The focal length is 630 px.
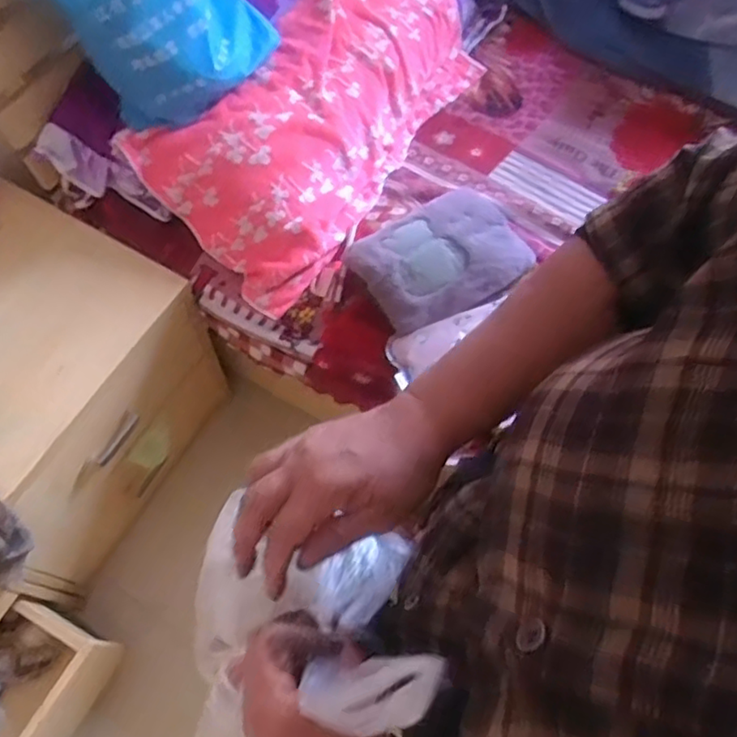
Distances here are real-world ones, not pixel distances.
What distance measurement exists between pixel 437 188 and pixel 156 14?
1.625ft

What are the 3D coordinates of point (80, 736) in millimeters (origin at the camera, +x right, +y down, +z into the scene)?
(-495, 633, 1059)

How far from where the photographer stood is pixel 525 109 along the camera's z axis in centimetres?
118.9

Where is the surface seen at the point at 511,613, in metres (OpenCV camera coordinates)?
(0.053, 0.091, 0.233)

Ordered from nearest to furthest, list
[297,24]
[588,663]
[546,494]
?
[588,663], [546,494], [297,24]

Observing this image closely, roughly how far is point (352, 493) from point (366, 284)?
65.5 centimetres

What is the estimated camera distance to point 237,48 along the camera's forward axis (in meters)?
0.969

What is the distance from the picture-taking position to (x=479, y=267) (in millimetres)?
965

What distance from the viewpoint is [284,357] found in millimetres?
1029

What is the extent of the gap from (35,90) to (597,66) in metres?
0.973

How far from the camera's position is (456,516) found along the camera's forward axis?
385mm

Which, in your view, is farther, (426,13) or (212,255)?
(426,13)

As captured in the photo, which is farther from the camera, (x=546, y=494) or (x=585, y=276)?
(x=585, y=276)

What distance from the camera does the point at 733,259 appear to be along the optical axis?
0.230 metres

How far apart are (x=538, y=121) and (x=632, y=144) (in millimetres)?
175

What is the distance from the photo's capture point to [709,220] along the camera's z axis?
30.5cm

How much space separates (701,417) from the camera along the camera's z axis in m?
0.211

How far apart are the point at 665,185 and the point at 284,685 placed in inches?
12.63

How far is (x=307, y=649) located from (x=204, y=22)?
86.8 centimetres

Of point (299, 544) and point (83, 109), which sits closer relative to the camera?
point (299, 544)

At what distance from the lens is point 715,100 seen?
1158mm

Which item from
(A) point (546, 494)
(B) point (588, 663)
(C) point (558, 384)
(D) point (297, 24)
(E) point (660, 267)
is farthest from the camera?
(D) point (297, 24)

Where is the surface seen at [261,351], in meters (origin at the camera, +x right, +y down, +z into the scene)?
(-0.179, -0.027, 1.053)
